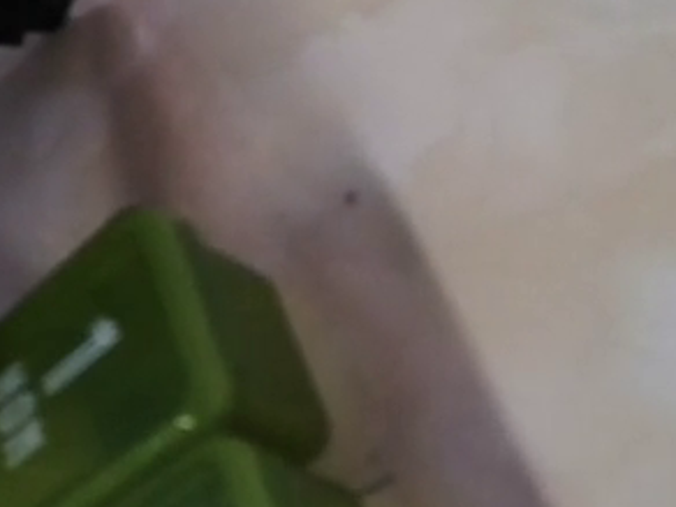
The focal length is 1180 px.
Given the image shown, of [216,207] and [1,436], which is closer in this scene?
[1,436]

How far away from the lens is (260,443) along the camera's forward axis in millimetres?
117

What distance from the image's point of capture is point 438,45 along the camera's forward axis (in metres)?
0.148

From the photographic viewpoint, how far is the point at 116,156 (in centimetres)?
16.9

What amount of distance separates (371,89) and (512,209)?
28 mm

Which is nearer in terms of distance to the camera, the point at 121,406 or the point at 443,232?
the point at 121,406

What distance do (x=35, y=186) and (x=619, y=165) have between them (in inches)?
3.52

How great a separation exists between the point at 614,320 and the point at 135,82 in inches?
3.32

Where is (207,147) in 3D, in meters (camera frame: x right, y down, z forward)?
(-0.018, -0.015, 0.161)

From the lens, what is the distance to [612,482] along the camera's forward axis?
0.380ft

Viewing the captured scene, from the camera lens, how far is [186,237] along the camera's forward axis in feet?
0.412

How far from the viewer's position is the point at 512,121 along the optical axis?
13.8 centimetres

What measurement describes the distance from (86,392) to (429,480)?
0.124 feet

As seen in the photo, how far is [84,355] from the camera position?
0.123m

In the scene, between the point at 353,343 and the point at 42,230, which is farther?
the point at 42,230

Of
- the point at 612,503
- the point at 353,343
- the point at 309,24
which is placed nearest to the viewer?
the point at 612,503

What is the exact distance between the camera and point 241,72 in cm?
16.3

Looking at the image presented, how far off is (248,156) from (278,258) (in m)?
0.017

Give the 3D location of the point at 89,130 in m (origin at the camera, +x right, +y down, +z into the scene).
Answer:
(-0.037, -0.019, 0.174)

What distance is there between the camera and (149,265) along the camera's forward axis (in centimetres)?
12.2

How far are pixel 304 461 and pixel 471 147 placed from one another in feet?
0.139

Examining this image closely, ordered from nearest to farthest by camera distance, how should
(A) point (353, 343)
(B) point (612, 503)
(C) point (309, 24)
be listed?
(B) point (612, 503)
(A) point (353, 343)
(C) point (309, 24)

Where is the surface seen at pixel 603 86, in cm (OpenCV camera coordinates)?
(3.0, -1.9, 13.4)
